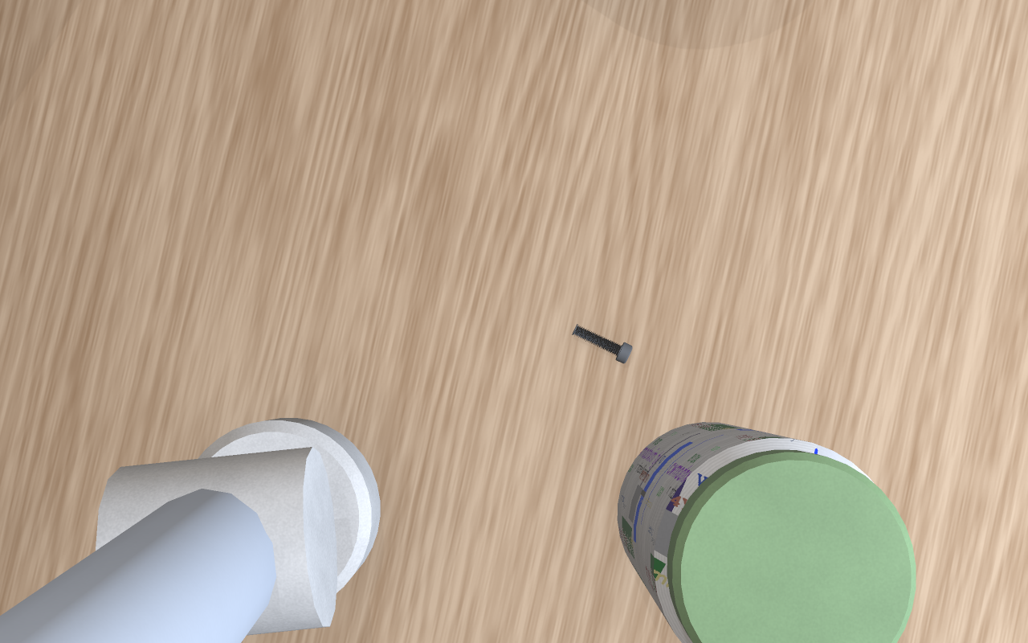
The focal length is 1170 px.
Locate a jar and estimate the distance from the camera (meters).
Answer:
(764, 540), 0.309 meters

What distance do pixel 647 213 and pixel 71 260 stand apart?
0.744 feet

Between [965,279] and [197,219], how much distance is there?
0.302 meters

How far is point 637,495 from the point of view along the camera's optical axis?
396mm

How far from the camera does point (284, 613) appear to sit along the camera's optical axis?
33.1 centimetres

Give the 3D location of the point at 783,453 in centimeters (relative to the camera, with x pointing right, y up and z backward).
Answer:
(7.2, -3.5, -31.2)

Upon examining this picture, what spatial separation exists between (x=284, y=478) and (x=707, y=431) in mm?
145

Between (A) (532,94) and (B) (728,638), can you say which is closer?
(B) (728,638)

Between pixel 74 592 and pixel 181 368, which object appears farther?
pixel 181 368

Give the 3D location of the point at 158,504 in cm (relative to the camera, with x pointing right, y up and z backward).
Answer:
(-10.1, -5.2, -33.1)

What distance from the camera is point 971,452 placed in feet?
1.491

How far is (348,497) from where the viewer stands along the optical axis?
419 mm

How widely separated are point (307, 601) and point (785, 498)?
0.135 m

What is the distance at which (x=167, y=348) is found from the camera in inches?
18.00

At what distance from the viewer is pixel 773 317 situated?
0.457 m

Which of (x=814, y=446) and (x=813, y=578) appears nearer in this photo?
(x=813, y=578)

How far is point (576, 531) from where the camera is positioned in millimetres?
453

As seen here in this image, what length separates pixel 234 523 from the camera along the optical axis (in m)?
0.309
